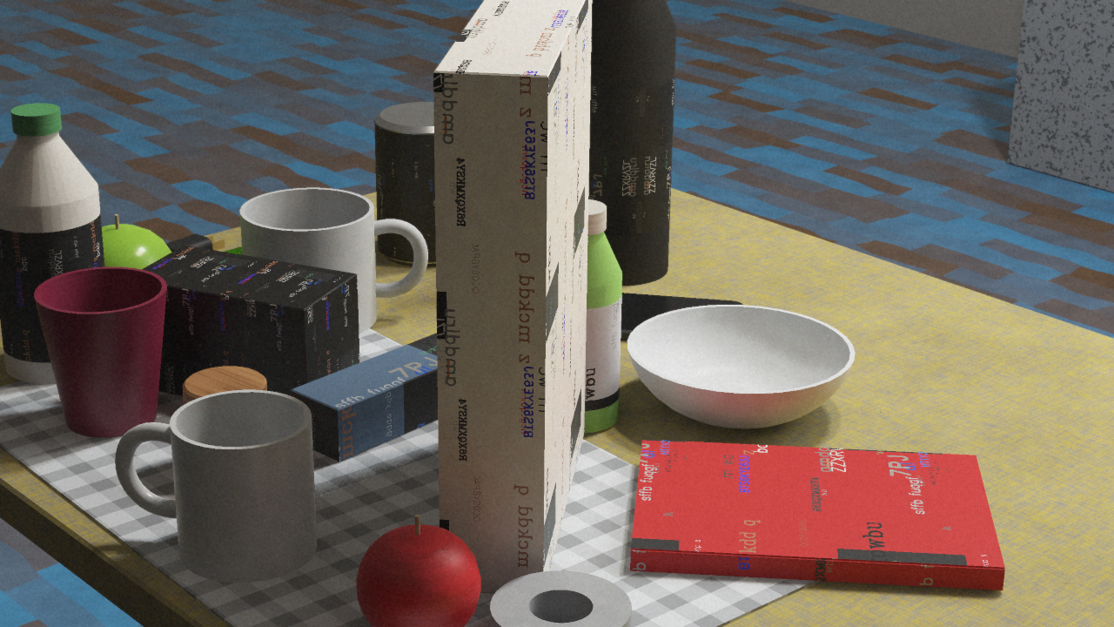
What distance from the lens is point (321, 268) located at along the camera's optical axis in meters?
1.237

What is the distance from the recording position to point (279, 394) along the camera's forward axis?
104.9cm

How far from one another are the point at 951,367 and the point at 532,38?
1.516 feet

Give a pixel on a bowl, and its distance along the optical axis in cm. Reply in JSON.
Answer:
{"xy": [740, 363], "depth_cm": 127.0}

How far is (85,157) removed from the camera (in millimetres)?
3756

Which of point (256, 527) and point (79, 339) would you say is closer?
point (256, 527)

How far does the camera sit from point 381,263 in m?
1.464

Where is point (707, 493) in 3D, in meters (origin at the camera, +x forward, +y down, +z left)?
(1.087, 0.101, -0.084)

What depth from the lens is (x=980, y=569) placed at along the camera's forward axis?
3.324 ft

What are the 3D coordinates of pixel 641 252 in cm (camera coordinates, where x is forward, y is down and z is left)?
(141.9, -4.5, -6.2)

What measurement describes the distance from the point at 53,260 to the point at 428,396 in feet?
0.834

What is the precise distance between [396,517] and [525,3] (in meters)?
0.294

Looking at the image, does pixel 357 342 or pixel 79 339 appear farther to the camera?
pixel 357 342

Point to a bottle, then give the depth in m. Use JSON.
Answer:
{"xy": [41, 232], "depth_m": 1.209}

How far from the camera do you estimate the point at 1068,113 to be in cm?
364.6

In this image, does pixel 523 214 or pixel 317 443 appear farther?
pixel 317 443

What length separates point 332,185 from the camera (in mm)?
3608

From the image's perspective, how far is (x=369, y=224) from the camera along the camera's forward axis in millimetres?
1316

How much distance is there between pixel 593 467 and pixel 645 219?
1.026 ft
